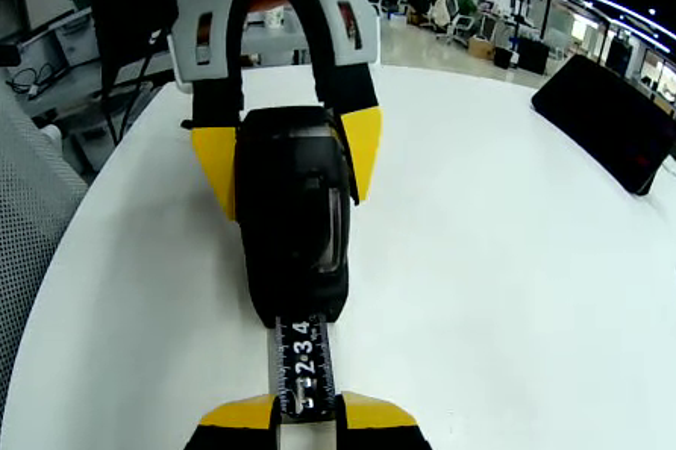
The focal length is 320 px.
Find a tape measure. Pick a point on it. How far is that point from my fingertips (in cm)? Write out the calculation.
Where the fingertips would meet: pixel (308, 392), depth ≈ 12.5 cm
Tape measure: pixel (305, 381), depth ≈ 12.3 cm
Forward = object depth − fingertip depth = 12.3 − 12.5 = -0.2 cm
Right of the fingertips ≈ -0.1 cm
Down from the fingertips ≈ -0.6 cm
Distance = √(forward² + right² + down²) = √((-0.2)² + (-0.1)² + (-0.6)²) = 0.6 cm
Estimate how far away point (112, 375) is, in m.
0.13
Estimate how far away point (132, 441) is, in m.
0.11
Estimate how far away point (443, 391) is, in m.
0.13
